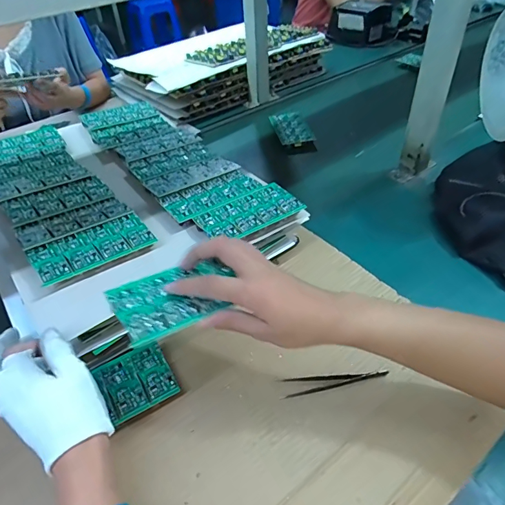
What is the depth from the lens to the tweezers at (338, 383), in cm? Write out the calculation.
Edges: (280, 381), (388, 371)
Real size across the line of sight ~ 12.2 cm
Size in pixels = sqrt((388 - 280)**2 + (381 - 371)**2) = 108 px
Focal length ~ 400 px
Depth = focal length * real size / size in pixels = 400 * 12.2 / 108 = 45.2 cm
